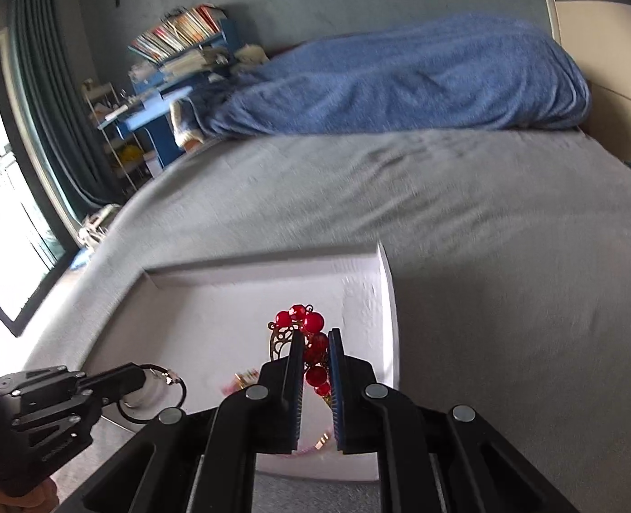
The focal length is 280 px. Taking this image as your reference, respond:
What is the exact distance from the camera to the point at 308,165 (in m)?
0.527

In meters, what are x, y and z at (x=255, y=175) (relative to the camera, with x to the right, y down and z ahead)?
(-0.124, -0.171, 0.559)

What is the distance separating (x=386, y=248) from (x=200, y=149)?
0.728 m

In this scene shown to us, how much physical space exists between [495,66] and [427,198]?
579 millimetres

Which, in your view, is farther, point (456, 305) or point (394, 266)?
point (394, 266)

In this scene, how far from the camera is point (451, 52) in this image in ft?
1.937

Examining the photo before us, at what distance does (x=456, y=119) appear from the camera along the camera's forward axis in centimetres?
60.3

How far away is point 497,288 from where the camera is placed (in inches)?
8.36

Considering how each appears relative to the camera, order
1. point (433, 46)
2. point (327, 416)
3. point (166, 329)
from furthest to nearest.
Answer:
1. point (433, 46)
2. point (166, 329)
3. point (327, 416)

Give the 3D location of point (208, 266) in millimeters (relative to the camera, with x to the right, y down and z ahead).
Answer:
(-115, 10, 285)

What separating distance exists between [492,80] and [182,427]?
2.814 feet

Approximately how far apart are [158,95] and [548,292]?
1.619 metres

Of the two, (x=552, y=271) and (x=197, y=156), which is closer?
(x=552, y=271)

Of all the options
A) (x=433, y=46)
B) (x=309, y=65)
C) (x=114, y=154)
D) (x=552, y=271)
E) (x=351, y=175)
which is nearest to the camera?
(x=552, y=271)

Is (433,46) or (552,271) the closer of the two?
(552,271)

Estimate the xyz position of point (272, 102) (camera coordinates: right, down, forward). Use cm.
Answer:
(-13.3, -48.9, 78.0)

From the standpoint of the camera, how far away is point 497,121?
0.551 meters

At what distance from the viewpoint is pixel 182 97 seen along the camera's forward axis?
79.6cm

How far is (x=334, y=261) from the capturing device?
0.252 meters

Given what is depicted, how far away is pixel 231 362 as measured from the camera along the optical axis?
0.215m

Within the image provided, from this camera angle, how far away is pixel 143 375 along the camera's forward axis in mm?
158

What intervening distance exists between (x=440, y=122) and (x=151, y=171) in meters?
1.861

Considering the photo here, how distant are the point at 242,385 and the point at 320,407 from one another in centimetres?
6.1
